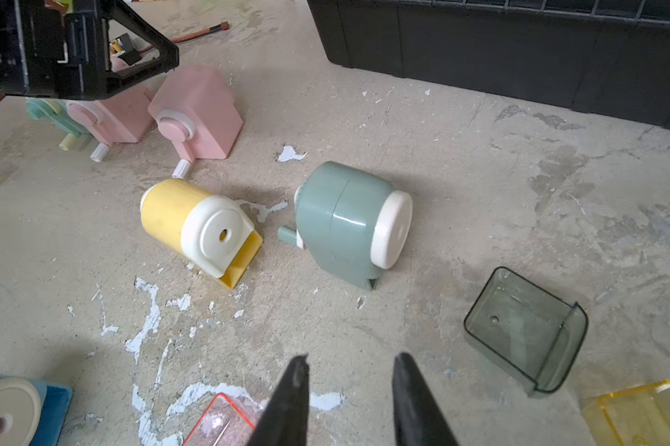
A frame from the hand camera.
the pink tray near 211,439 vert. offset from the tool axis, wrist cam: 16.3 cm down.
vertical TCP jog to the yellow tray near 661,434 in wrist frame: 11.5 cm down.
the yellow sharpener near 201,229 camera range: 22.9 cm.
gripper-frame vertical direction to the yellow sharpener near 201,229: Down.
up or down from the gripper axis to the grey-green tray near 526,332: Down.
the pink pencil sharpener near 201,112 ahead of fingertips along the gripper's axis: 26.2 cm.
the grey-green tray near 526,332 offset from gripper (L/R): 11.9 cm right.
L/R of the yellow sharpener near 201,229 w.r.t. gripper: Left.
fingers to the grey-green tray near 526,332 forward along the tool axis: 10.0 cm.
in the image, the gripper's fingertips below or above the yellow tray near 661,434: Above.
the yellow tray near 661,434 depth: 18.9 cm.
